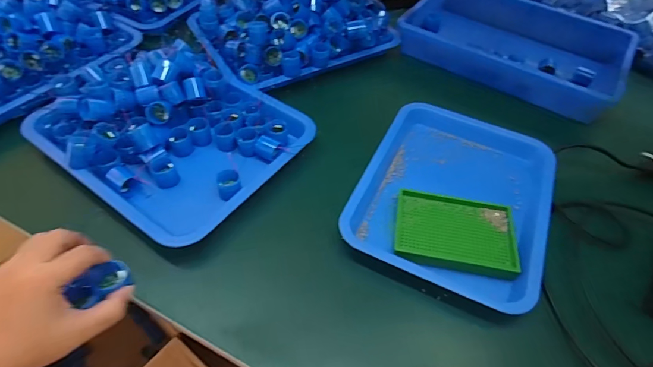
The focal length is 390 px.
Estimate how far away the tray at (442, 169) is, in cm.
50.8
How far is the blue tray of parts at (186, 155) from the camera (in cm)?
52.9
